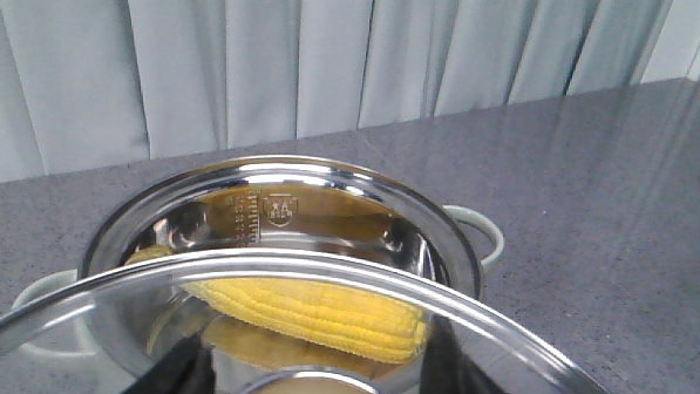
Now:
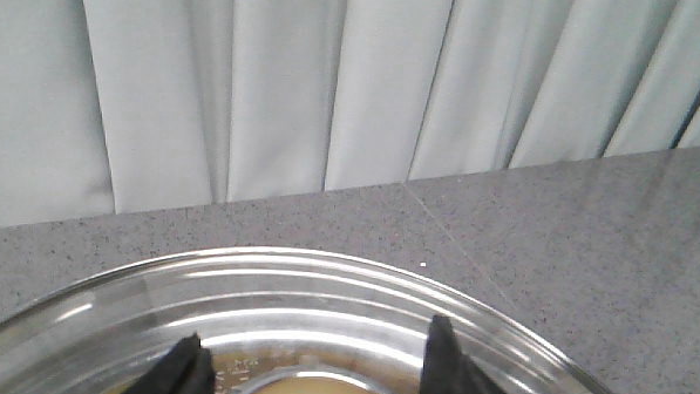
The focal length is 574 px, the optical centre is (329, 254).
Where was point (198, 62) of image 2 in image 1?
[203, 47]
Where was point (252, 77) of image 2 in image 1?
[240, 56]
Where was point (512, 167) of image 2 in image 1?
[437, 114]
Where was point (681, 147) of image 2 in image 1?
[570, 94]
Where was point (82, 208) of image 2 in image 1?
[129, 155]
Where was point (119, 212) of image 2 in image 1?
[153, 158]
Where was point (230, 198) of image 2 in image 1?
[230, 144]
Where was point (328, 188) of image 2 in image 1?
[300, 134]
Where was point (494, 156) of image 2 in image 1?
[421, 106]
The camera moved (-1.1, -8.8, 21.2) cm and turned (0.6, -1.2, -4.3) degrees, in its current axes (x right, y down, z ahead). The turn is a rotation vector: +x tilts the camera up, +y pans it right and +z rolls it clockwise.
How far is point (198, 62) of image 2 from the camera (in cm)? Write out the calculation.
Match in image 1: (203, 47)
Lens distortion: small
Corrected for the turn = (203, 47) rotated by (-0.6, 1.2, 4.3) degrees = (231, 46)
Shift in x = 231 - 198 = 33 px
Pixels from centre = 231 - 329 = -98 px
Depth = (focal length * move right - pixels from centre * move ahead) / shift = (574 * (-1.1) - (-98) * 21.2) / 33 = (-631.4 - (-2077.6)) / 33 = 1446.2 / 33 = 43.8 cm
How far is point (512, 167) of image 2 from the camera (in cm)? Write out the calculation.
Match in image 1: (437, 114)
Lens distortion: small
Corrected for the turn = (437, 114) rotated by (-0.6, 1.2, 4.3) degrees = (459, 129)
Shift in x = 459 - 512 = -53 px
Pixels from centre = 459 - 329 = 130 px
Depth = (focal length * move right - pixels from centre * move ahead) / shift = (574 * (-1.1) - 130 * 21.2) / (-53) = (-631.4 - 2756) / (-53) = -3387.4 / (-53) = 63.9 cm
